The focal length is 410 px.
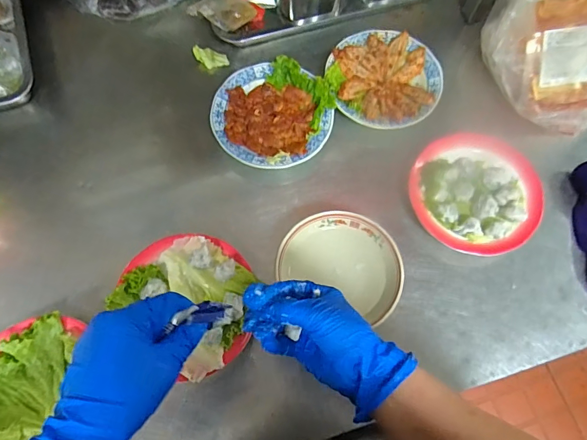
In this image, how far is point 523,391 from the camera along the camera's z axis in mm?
1144

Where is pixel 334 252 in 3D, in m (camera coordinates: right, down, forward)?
(0.051, 0.041, 0.513)

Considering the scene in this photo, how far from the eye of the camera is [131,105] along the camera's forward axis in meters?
0.629

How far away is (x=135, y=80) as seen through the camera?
0.631 meters

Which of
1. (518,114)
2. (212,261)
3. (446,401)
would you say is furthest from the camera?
(518,114)

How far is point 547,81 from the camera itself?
0.540m

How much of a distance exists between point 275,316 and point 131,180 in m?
0.388

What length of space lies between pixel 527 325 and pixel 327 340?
0.311 metres

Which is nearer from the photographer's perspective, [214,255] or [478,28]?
[214,255]

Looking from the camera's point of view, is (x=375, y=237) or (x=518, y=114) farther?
(x=518, y=114)

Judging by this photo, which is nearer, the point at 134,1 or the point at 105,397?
the point at 105,397

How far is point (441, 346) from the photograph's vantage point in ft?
1.611

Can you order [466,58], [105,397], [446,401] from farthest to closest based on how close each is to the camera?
[466,58]
[446,401]
[105,397]

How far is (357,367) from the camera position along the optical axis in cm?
32.0

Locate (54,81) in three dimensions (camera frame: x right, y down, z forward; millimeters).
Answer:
(-360, -209, 617)

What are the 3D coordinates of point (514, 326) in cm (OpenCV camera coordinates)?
(27.0, 13.0, 50.1)

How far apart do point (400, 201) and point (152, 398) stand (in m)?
0.415

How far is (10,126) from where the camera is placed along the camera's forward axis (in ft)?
1.922

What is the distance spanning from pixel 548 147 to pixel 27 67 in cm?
73.9

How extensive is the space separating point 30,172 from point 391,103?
0.517 m

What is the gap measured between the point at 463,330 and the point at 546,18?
40.1 cm

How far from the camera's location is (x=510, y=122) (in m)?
0.597

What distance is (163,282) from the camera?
497 millimetres
